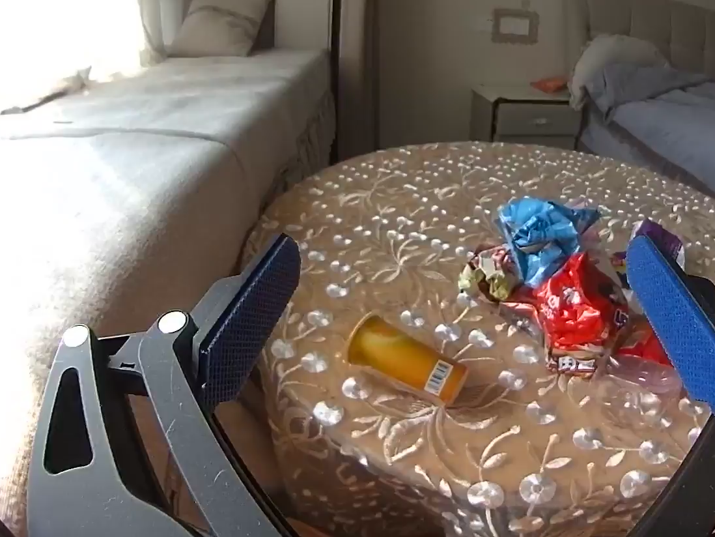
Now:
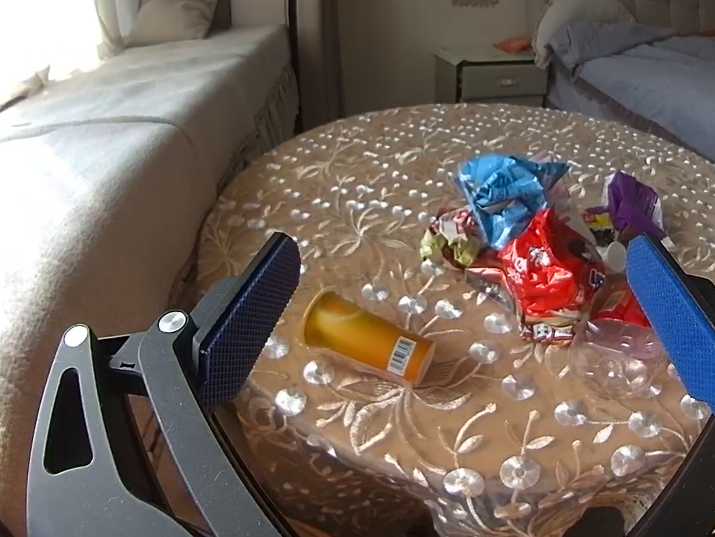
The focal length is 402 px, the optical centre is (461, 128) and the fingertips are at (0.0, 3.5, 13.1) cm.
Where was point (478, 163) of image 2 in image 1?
[518, 206]
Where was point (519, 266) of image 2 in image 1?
[552, 303]
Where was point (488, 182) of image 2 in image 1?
[527, 225]
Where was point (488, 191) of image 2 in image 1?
[527, 233]
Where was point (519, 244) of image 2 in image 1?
[553, 283]
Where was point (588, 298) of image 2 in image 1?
[612, 335]
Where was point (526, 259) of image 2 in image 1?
[559, 297]
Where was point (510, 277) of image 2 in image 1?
[543, 313]
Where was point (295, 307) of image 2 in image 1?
[337, 326]
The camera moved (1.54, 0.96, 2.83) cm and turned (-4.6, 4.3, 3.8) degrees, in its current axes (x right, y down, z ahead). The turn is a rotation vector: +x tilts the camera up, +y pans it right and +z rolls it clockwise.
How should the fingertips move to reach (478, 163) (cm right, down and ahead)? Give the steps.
Same point in image 1: (518, 206)
Lens distortion: too large to triangulate
Estimated depth ≈ 36.2 cm
Right of the camera = (x − centre x) × depth / focal length = (478 − 461) × 36.2 / 402 = 1.5 cm
Down from the camera = (y − centre y) × depth / focal length = (163 − 128) × 36.2 / 402 = 3.2 cm
From the fingertips = (right, down, depth) − fingertips = (1.5, 3.2, 36.2) − (0.0, 3.5, 13.1) = (1.5, -0.3, 23.1) cm
Would the fingertips close on that exact spot? no
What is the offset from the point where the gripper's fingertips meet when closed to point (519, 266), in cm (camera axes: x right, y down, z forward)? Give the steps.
Same point in image 1: (552, 303)
Lens distortion: too large to triangulate
Estimated depth ≈ 27.0 cm
Right of the camera ≈ 4.1 cm
Down from the camera ≈ 9.7 cm
From the fingertips = (right, down, depth) − fingertips = (4.1, 9.7, 27.0) − (0.0, 3.5, 13.1) = (4.1, 6.2, 13.9) cm
Would the fingertips close on that exact spot? no
